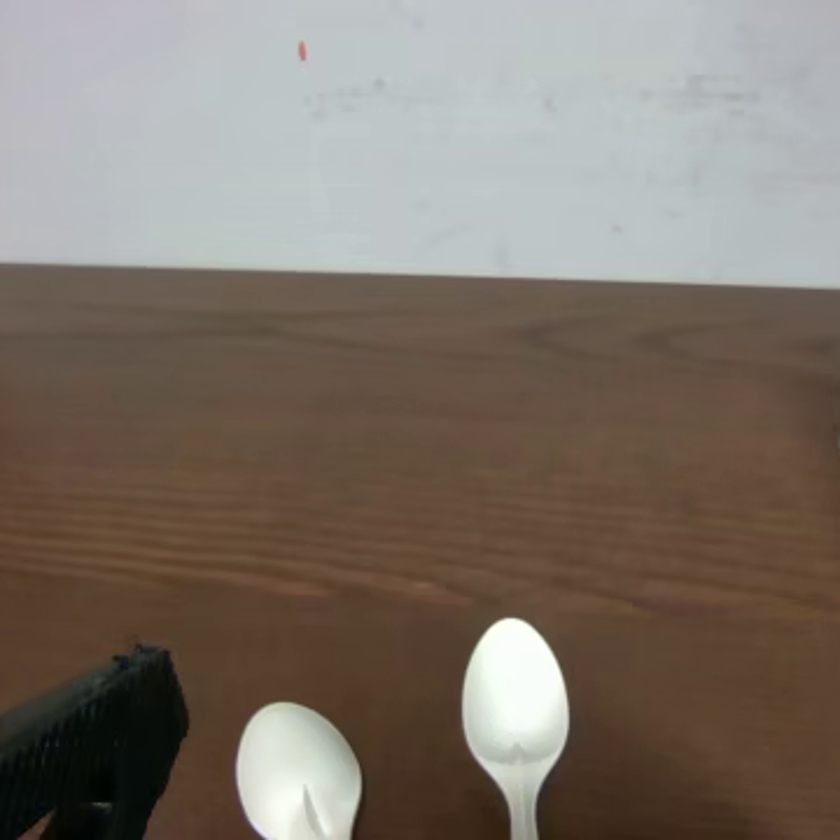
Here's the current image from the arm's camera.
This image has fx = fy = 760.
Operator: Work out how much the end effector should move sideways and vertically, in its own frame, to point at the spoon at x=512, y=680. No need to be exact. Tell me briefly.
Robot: Move the gripper 5 mm left and 132 mm down.
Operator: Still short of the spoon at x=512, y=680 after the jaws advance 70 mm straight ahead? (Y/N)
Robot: Y
